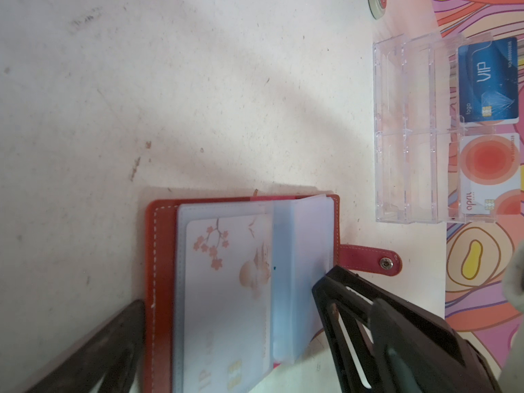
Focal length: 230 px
Input: Figure out whether the blue VIP card at (486, 60) lies left or right of the hand. Reply in plain English.
Output: My answer: right.
Input: How far am I from the pale blossom-print card at (226, 345), measured at the fingertips? Reply in plain English.
Output: Distance is 35 mm.
Input: how far do the fingers have to go forward to get to the blue VIP card at (486, 60)
Reply in plain English.
Output: About 222 mm.
